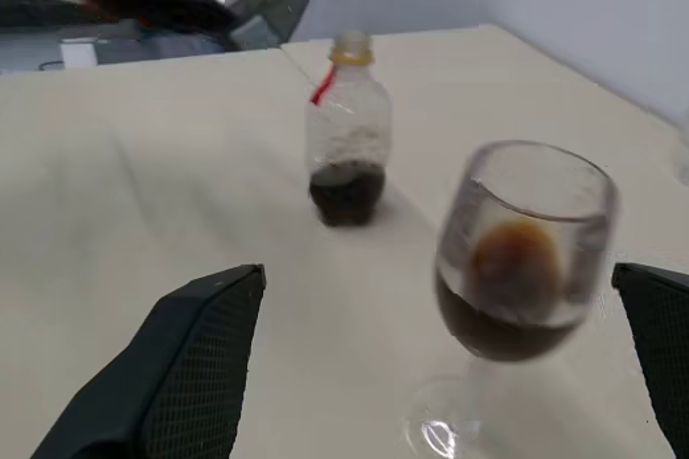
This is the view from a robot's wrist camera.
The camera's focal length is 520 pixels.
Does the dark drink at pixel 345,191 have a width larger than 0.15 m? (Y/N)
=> N.
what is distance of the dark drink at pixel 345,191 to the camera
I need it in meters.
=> Looking through the camera, the dark drink at pixel 345,191 is about 0.425 m away.
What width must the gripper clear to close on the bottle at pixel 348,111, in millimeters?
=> A grasp on the bottle at pixel 348,111 requires a jaw opening of about 66 mm.
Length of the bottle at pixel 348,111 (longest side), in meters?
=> Based on the photo, the length of the bottle at pixel 348,111 is estimated at 0.158 m.
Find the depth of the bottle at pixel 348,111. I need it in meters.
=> The z-distance from the camera to the bottle at pixel 348,111 is 0.394 m.
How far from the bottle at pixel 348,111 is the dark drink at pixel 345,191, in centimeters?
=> From the dark drink at pixel 345,191 to the bottle at pixel 348,111 it is 6.6 cm.
